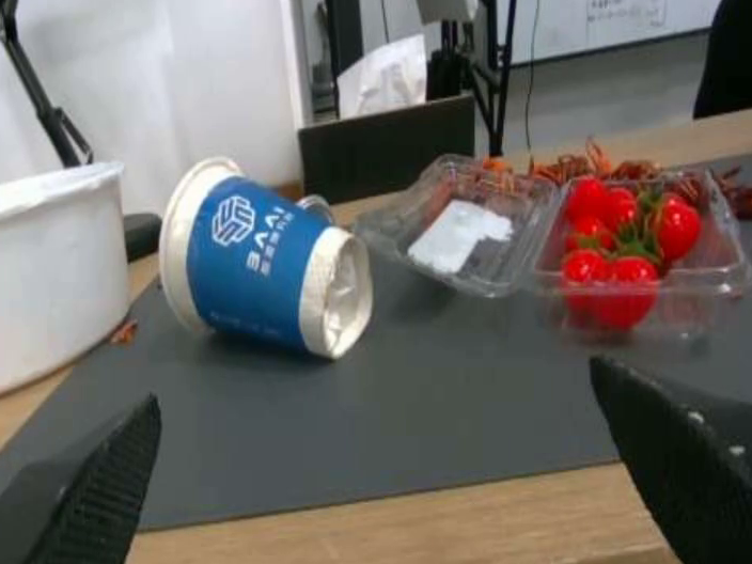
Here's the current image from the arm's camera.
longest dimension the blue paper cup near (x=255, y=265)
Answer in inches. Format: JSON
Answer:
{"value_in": 5.1}
